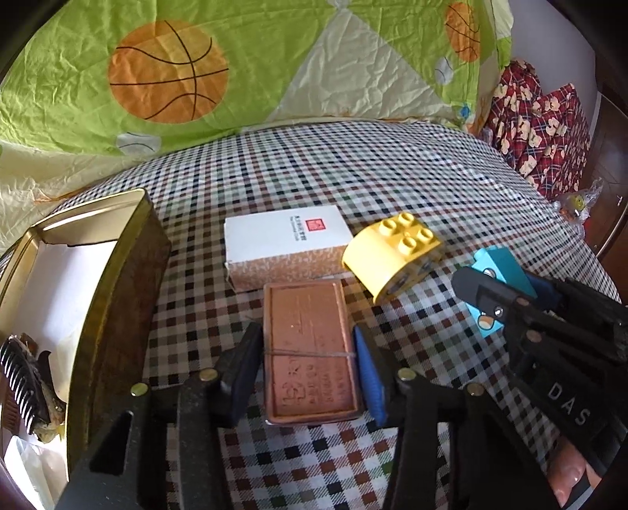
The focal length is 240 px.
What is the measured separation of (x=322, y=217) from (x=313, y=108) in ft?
0.867

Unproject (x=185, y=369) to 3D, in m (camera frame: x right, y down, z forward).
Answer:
(-0.066, 0.055, 0.110)

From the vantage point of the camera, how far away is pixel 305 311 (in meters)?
0.114

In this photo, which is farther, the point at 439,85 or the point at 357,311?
the point at 439,85

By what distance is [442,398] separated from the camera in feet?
0.210

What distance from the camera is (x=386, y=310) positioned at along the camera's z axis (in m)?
0.136

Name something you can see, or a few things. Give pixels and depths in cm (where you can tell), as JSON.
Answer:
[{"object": "checked cloth", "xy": [393, 177], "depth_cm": 23.6}, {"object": "comb", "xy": [22, 377]}, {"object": "open metal box", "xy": [118, 275], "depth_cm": 9.7}, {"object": "yellow brick", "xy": [393, 255], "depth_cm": 11.5}, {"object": "white box", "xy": [283, 247], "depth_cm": 13.2}, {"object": "copper tin", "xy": [310, 353], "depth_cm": 10.2}]

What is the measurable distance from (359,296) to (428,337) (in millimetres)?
50

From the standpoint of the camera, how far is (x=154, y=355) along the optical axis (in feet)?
0.369

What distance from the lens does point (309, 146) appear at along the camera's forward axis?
27.6 cm

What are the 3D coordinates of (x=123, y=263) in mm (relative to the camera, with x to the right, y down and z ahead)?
(-99, -2, 102)

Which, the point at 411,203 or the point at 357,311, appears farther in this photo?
the point at 411,203

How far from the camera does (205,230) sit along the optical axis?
0.178m

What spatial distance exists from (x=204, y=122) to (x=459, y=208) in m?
0.329

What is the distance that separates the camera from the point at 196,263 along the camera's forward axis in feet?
0.513

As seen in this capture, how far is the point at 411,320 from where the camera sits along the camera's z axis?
0.432 ft

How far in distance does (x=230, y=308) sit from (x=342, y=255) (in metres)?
0.073
